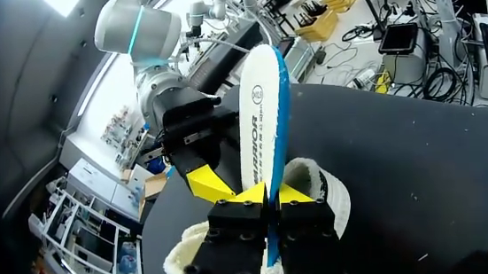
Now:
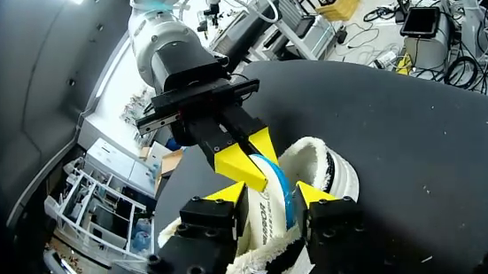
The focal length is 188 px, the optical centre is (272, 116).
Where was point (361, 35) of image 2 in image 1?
[340, 55]
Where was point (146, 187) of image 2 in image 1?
[129, 210]
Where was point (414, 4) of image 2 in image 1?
[391, 22]
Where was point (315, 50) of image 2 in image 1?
[295, 72]
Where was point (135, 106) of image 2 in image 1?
[116, 128]
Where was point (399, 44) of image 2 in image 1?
[378, 62]
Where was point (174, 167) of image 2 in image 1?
[159, 190]
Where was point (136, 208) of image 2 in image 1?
[120, 232]
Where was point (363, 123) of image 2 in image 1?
[349, 142]
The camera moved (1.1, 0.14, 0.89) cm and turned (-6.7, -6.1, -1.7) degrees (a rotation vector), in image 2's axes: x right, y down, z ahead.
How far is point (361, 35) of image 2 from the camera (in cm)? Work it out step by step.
Same point in image 1: (340, 55)
Lens distortion: too large to triangulate
Depth by eye ≈ 147.2 cm
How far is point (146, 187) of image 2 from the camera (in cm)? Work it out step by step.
Same point in image 1: (129, 210)
Lens distortion: too large to triangulate
Depth by eye ≈ 302.8 cm
